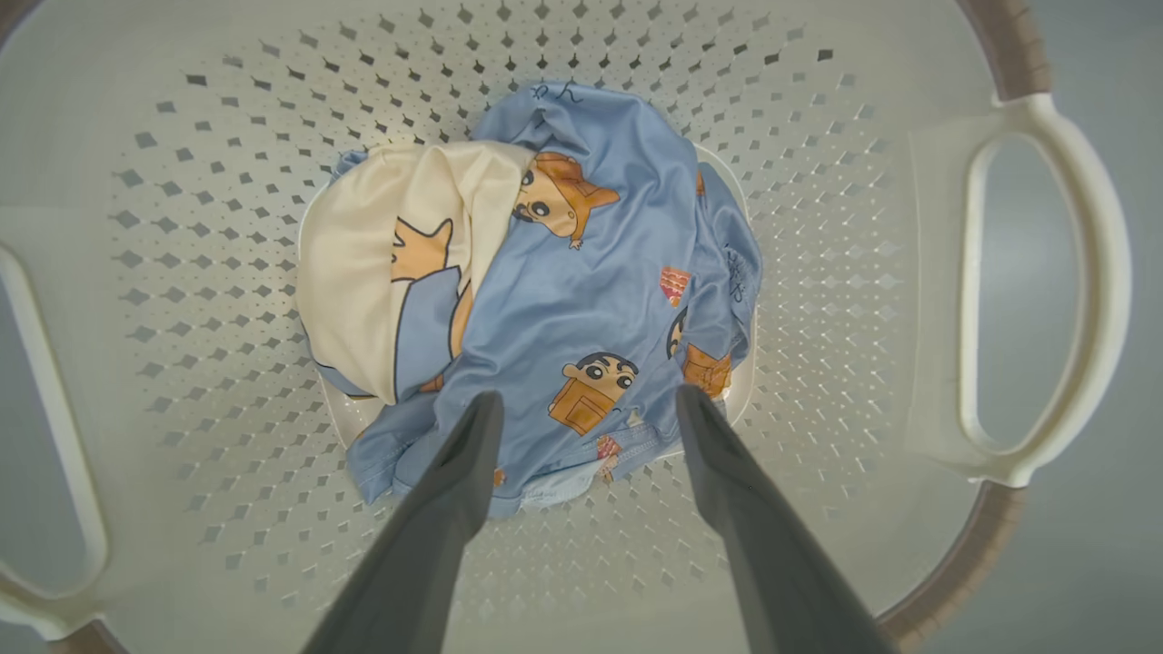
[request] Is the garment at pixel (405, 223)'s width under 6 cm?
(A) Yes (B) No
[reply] (B) No
